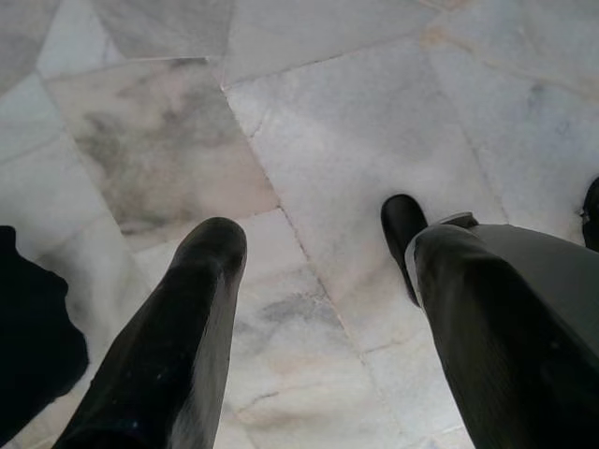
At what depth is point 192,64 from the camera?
0.622 meters

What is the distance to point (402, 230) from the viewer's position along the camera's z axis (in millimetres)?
568

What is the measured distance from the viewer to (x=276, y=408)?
2.209ft

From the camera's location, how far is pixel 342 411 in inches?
25.83

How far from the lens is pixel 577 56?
54.8 centimetres

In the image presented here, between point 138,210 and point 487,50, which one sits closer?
point 487,50

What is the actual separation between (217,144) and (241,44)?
0.539ft

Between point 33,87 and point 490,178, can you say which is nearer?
point 490,178

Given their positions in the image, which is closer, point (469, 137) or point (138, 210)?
point (469, 137)

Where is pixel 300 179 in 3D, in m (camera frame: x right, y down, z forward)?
(-0.005, -0.071, 0.621)

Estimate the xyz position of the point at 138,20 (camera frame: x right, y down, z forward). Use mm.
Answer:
(-275, -338, 626)

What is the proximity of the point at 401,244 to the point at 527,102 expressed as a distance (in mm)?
285

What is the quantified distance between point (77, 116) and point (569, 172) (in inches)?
32.08

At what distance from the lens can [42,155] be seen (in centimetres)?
68.7

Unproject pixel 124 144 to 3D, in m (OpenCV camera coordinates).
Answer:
(-0.312, -0.136, 0.656)

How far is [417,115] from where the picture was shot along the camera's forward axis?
1.928 ft

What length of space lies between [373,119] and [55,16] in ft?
1.881

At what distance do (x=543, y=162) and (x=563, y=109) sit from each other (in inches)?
3.15

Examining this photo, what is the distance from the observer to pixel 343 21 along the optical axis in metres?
0.583

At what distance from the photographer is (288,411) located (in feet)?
2.201

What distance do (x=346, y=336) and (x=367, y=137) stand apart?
329 mm
